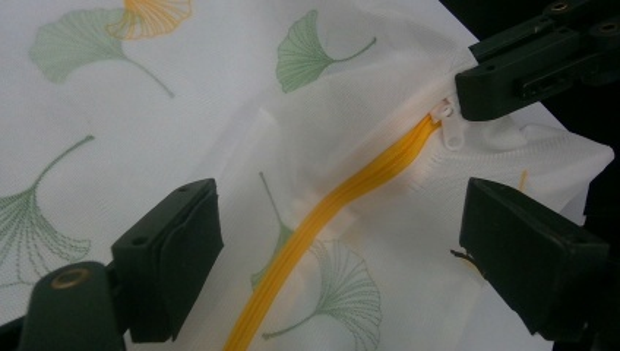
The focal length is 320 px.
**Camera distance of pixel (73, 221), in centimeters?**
12.1

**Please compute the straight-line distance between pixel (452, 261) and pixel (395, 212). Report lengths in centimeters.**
4.8

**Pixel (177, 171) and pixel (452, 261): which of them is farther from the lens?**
pixel (452, 261)

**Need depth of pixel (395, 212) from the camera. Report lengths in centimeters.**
17.3

